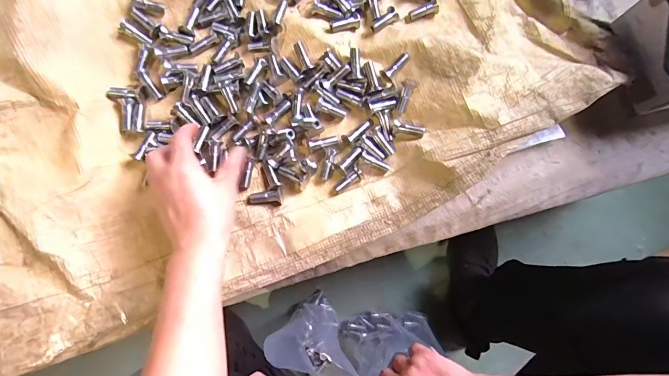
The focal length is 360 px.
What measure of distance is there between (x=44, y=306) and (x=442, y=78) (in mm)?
471

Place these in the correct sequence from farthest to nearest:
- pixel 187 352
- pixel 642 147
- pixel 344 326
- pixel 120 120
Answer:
pixel 344 326, pixel 642 147, pixel 120 120, pixel 187 352

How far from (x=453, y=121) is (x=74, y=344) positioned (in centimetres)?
44.5

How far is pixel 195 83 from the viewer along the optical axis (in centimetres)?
41.4

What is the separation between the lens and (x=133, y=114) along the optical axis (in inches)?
15.85

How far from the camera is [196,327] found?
10.70 inches

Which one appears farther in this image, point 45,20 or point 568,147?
point 568,147

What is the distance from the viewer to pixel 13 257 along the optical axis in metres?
0.351

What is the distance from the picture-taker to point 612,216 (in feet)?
2.310

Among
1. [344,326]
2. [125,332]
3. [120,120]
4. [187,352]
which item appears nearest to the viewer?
[187,352]

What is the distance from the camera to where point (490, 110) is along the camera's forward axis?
15.19 inches

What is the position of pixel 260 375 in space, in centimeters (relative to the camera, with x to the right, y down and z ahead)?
(-11.6, 29.5, 56.5)

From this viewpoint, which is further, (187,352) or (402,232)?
(402,232)

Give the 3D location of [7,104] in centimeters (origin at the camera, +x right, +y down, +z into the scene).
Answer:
(-33.5, -8.5, 36.9)

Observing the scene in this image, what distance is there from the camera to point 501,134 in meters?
0.375

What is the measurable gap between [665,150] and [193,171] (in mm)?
557

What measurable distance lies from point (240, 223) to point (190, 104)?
148 mm

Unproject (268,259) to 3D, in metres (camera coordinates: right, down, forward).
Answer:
(-0.069, 0.075, 0.379)

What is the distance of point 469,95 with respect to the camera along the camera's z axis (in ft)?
1.278

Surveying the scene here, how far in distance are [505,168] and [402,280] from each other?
342 millimetres

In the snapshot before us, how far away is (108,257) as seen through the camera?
0.367 metres

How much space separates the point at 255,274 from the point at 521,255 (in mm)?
602

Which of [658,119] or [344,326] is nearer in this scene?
[658,119]
